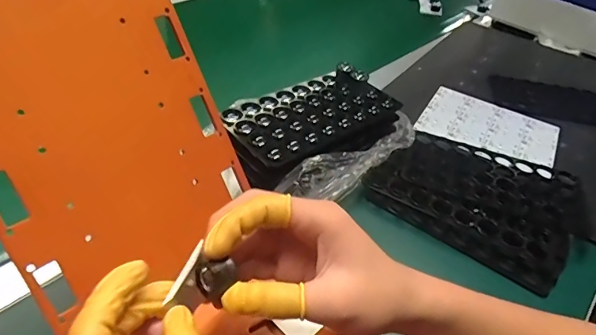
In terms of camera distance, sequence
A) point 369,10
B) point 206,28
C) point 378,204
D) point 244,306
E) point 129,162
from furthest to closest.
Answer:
point 206,28, point 369,10, point 378,204, point 129,162, point 244,306

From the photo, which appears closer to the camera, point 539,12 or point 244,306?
point 244,306

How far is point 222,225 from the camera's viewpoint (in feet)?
0.776

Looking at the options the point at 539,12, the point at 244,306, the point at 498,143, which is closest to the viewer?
the point at 244,306

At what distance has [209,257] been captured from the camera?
231 millimetres

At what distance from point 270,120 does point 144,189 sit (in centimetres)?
17.3

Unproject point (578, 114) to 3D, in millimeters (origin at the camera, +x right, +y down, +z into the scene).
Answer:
(413, -78, 629)

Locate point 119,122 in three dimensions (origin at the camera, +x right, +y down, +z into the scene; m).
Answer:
(-0.118, -0.030, 0.283)

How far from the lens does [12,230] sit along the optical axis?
0.240 m

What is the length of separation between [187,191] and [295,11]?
5.449 ft

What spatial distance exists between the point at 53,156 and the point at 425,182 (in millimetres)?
345

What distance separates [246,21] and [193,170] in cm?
179.5

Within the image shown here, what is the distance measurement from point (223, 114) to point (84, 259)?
0.680 ft

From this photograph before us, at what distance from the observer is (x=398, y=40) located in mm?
1493

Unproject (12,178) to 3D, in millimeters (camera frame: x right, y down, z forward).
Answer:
(-161, 6, 242)

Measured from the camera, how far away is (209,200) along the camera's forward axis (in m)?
0.322

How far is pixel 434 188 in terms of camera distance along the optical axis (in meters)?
0.450

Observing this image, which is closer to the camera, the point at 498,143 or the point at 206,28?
the point at 498,143

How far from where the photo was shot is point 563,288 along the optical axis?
40.4 centimetres

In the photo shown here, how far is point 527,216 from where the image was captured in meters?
0.432

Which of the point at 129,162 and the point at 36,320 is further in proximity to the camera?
the point at 36,320

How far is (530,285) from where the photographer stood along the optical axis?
0.401 m

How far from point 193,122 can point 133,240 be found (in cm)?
9.3
